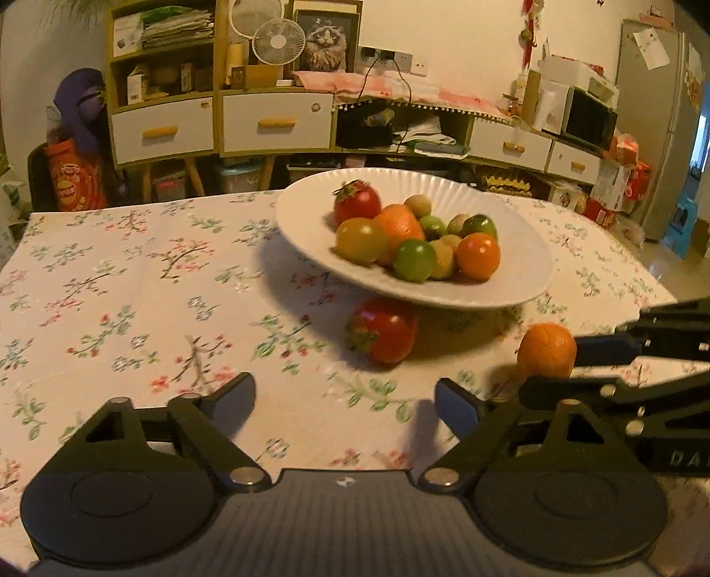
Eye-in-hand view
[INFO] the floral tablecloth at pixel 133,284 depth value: 20 cm
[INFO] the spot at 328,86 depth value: 91 cm
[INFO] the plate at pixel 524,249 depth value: 23 cm
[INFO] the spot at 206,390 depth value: 15 cm
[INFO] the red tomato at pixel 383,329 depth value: 16 cm
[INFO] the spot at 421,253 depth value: 19 cm
